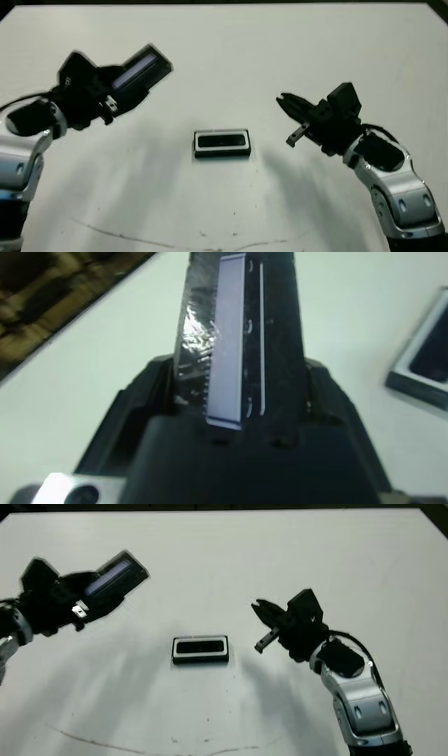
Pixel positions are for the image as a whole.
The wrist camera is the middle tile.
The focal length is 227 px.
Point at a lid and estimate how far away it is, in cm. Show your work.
Position in the image: (240, 341)
Edges: (177, 338), (301, 334)
Size in the image = √((301 - 177)² + (338 - 334)²) = 124 px
True size ≈ 5.3 cm
Depth = focal length · true size / size in the image = 227 · 5.3 / 124 = 9.7 cm
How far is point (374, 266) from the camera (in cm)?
27.1
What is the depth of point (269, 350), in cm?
9.3
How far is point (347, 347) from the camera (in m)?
0.225
